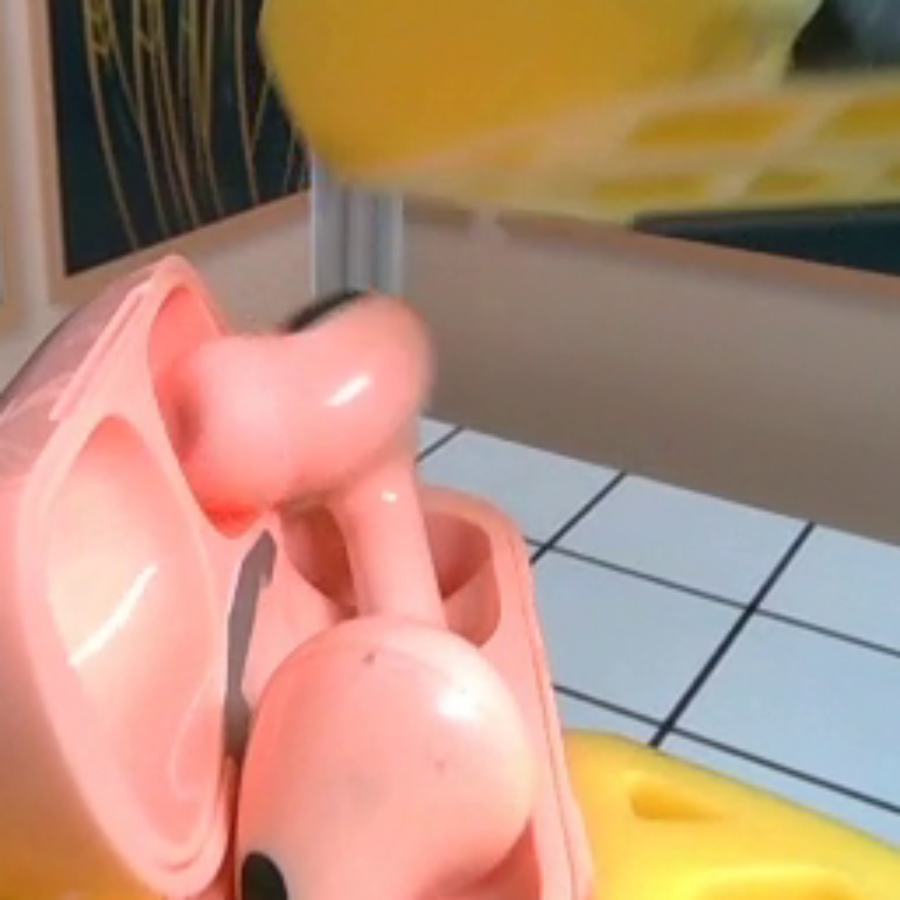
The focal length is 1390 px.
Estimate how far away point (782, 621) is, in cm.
60.5
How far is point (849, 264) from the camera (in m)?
0.72
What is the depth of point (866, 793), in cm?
49.8
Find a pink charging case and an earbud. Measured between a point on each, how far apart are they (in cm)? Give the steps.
Pink charging case: pixel (36, 653), depth ≈ 6.5 cm
Earbud: pixel (386, 793), depth ≈ 7.4 cm
Difference in the image plane ≈ 1.9 cm
Depth difference = 7.4 − 6.5 = 0.9 cm
Distance = √(difference in the image plane² + depth difference²) = √(1.9² + 0.9²) = 2.1 cm
